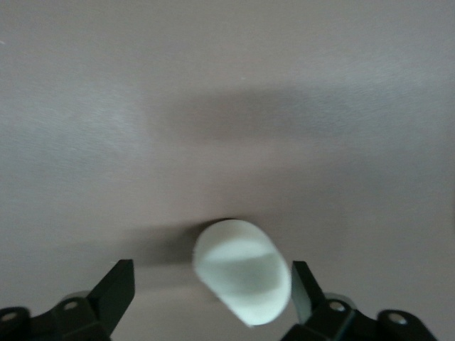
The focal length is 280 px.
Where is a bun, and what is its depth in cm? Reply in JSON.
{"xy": [241, 280], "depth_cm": 15.6}
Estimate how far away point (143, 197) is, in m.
0.178
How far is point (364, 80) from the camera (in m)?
0.179
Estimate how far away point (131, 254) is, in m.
0.184
